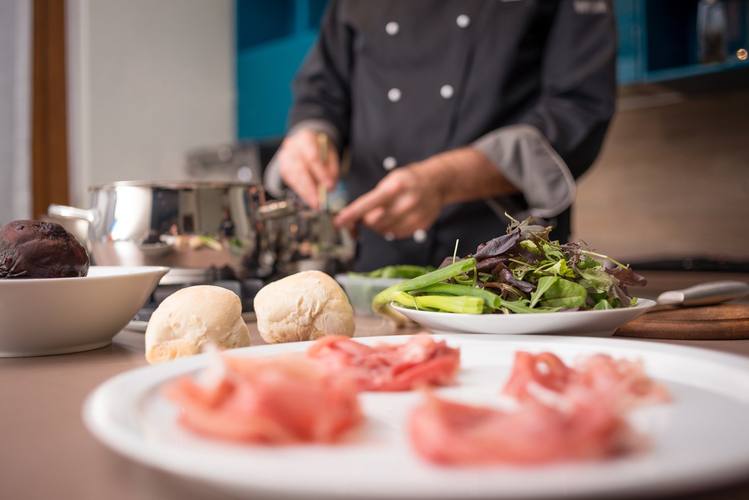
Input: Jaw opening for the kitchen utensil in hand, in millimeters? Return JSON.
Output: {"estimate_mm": 30}
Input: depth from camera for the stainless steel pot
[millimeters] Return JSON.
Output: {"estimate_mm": 1020}
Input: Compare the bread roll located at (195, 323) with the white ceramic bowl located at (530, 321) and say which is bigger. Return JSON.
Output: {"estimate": "white ceramic bowl"}
